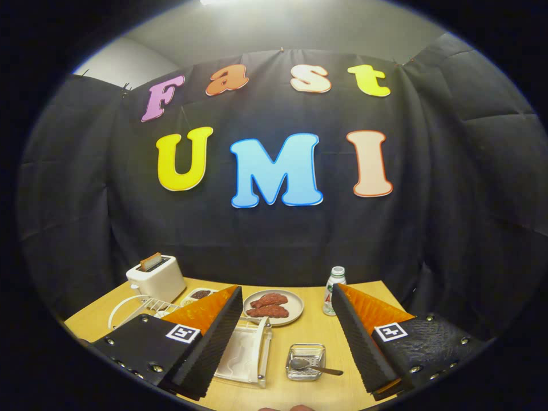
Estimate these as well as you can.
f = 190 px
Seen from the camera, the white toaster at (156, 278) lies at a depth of 0.48 m.
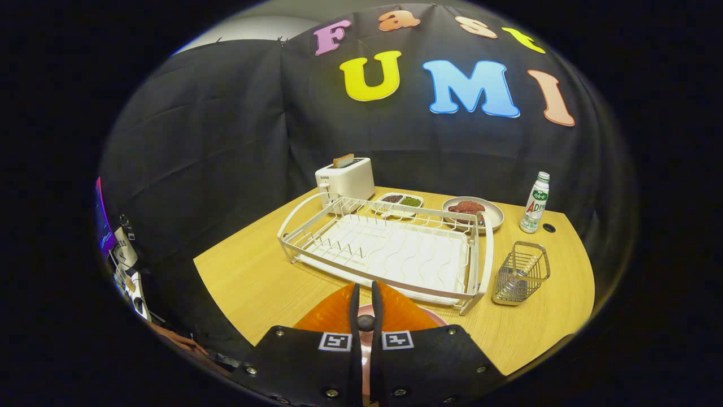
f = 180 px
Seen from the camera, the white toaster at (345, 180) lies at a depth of 0.55 m.
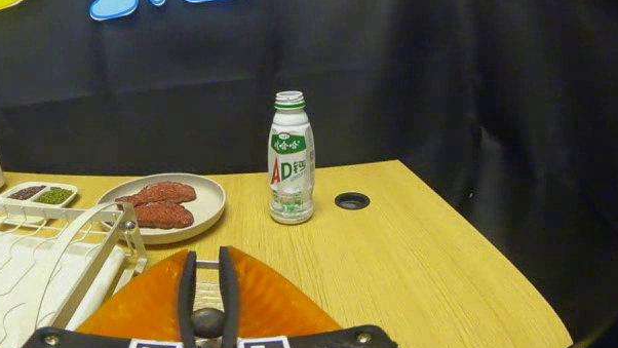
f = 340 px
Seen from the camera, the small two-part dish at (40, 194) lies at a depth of 0.46 m.
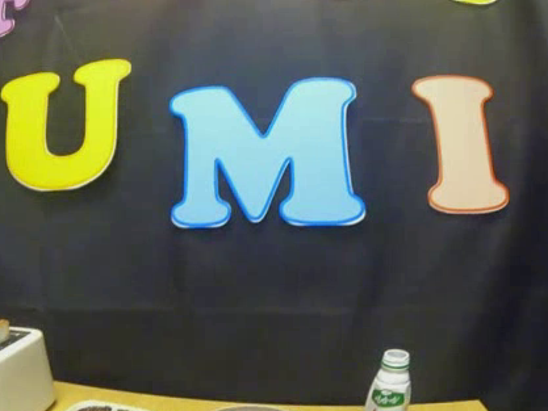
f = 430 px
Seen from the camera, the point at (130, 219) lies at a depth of 0.76 m.
